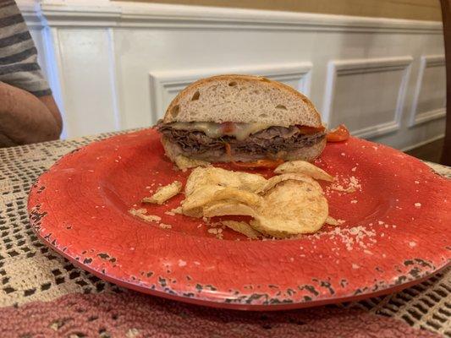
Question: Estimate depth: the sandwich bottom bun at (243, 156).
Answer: Roughly 17.4 in.

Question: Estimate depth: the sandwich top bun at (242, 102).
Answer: Roughly 17.2 in.

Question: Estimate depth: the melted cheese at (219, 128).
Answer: Roughly 17.4 in.

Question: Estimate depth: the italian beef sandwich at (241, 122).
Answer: Roughly 17.4 in.

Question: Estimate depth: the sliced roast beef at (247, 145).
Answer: Roughly 17.3 in.

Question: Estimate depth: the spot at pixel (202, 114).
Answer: Roughly 17.3 in.

